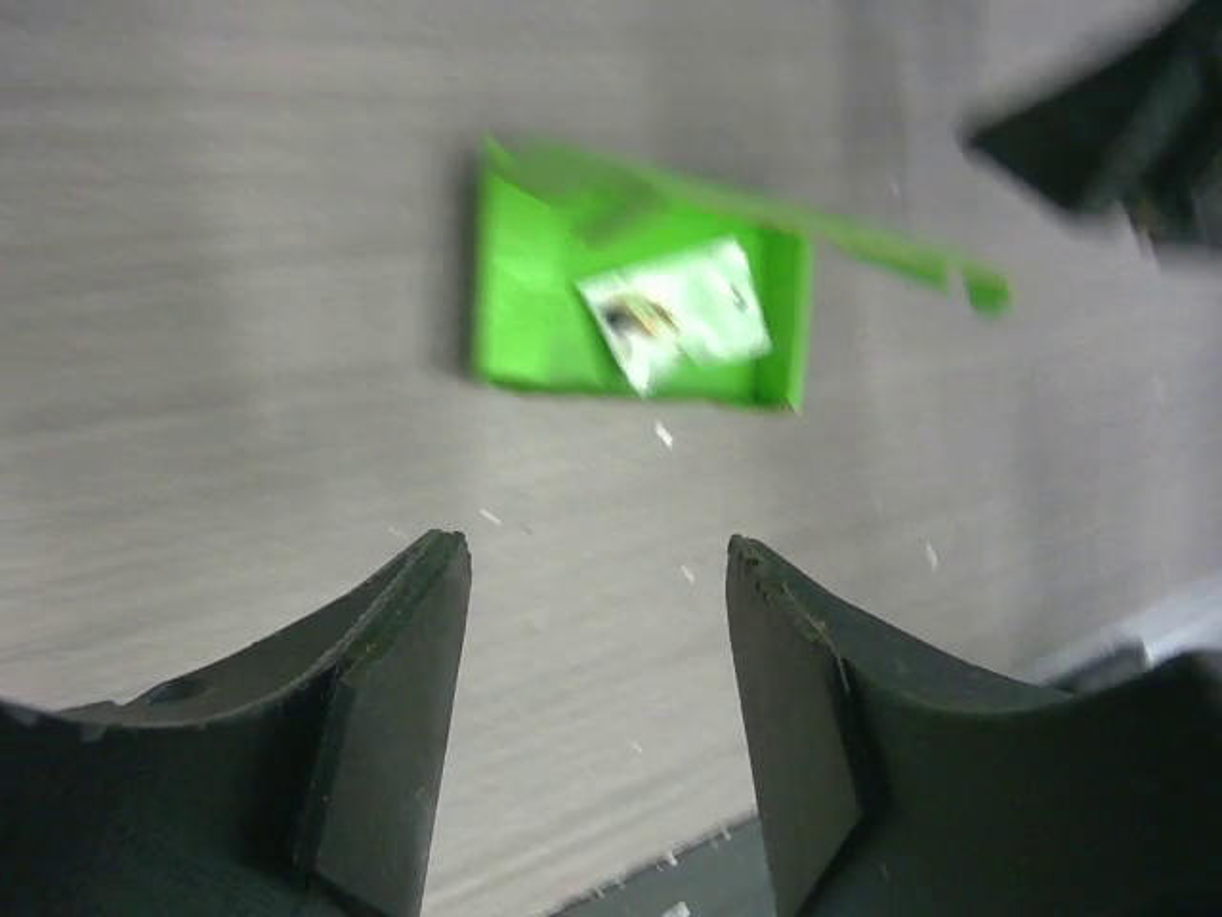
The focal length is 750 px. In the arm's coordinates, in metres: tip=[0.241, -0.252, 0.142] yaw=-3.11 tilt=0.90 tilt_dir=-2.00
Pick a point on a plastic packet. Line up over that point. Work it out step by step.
Plastic packet: pixel (690, 304)
Spot straight below the gripper: (416, 482)
Gap right in the picture ≈ 0.109 m
Gap up in the picture ≈ 0.067 m
Picture right, in the arm's axes = (cos(yaw), sin(yaw)) = (cos(-3.11), sin(-3.11)) = (-1.000, -0.032)
Picture up, in the arm's axes = (-sin(yaw), cos(yaw)) = (0.032, -1.000)
Move = gap right · picture right + gap up · picture up = 0.109 · (-1.000, -0.032) + 0.067 · (0.032, -1.000) = (-0.107, -0.070) m
New position = tip + move = (0.241, -0.252) + (-0.107, -0.070) = (0.134, -0.322) m
Distance to move = √((-0.107)² + (-0.070)²) = 0.128 m
Lined up already (within 0.02 m)? 0.128 ≥ 0.02, so no
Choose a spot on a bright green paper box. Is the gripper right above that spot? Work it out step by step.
Bright green paper box: pixel (569, 214)
Spot straight below the gripper: (416, 482)
Gap right in the picture ≈ 0.057 m
Gap up in the picture ≈ 0.096 m
Picture right, in the arm's axes = (cos(yaw), sin(yaw)) = (cos(-3.11), sin(-3.11)) = (-1.000, -0.032)
Picture up, in the arm's axes = (-sin(yaw), cos(yaw)) = (0.032, -1.000)
Move = gap right · picture right + gap up · picture up = 0.057 · (-1.000, -0.032) + 0.096 · (0.032, -1.000) = (-0.054, -0.098) m
New position = tip + move = (0.241, -0.252) + (-0.054, -0.098) = (0.187, -0.350) m
Distance to move = √((-0.054)² + (-0.098)²) = 0.112 m
Lined up (within 0.02 m)? 0.112 ≥ 0.02, so no
